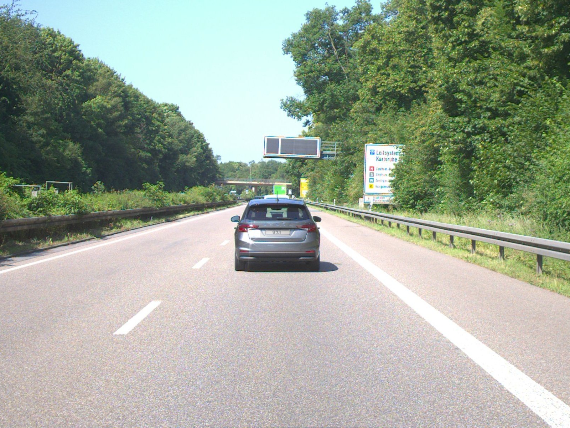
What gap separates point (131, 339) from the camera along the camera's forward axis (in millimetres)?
12987

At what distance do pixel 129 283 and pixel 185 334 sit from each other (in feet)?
25.8

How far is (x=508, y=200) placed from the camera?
127ft

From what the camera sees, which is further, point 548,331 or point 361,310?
point 361,310

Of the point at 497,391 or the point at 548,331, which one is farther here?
the point at 548,331

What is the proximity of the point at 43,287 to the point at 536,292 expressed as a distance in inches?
317

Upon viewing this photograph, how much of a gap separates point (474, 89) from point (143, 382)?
36.2 meters

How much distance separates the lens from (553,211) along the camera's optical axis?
1236 inches

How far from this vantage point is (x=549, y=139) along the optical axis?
39341 millimetres

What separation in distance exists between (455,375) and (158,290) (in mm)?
9434

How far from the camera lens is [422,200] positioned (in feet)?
201

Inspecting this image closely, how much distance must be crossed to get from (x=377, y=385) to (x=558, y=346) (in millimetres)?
3470

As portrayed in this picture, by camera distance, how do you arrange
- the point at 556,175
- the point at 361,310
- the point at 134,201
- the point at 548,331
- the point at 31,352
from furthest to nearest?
1. the point at 134,201
2. the point at 556,175
3. the point at 361,310
4. the point at 548,331
5. the point at 31,352

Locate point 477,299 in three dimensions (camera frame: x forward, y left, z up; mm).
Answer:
(18318, -2890, -1276)

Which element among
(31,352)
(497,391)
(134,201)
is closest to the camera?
(497,391)

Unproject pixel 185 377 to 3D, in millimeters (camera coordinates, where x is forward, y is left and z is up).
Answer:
(10398, 843, -1376)

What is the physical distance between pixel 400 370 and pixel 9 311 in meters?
6.91

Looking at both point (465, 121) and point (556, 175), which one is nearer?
point (556, 175)

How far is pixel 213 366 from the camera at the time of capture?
1098 cm

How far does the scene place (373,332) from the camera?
1393 centimetres

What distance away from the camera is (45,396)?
929 cm

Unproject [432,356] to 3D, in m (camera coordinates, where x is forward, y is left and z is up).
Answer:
(11.82, -1.43, -1.37)

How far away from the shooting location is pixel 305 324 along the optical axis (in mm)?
14627
